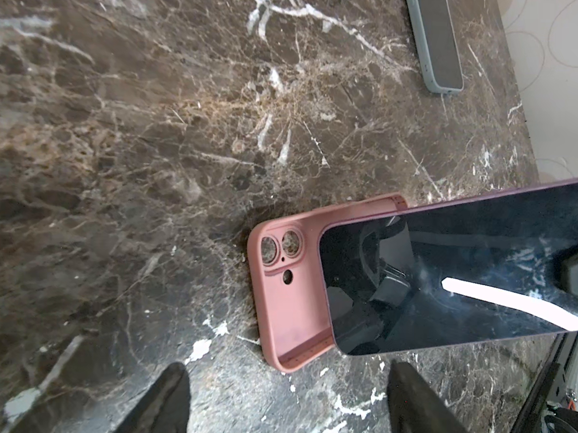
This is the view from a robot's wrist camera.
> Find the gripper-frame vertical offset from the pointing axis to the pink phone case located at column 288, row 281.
Move 3.4 centimeters down.
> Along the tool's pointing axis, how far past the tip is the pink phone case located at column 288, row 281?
Something like 8.4 centimeters.
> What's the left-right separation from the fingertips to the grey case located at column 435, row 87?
Approximately 15.1 centimeters to the right.
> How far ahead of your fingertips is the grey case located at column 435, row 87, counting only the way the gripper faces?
It's 27.4 centimeters.
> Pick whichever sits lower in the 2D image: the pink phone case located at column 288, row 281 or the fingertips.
In the 2D image, the fingertips appear lower than the pink phone case located at column 288, row 281.
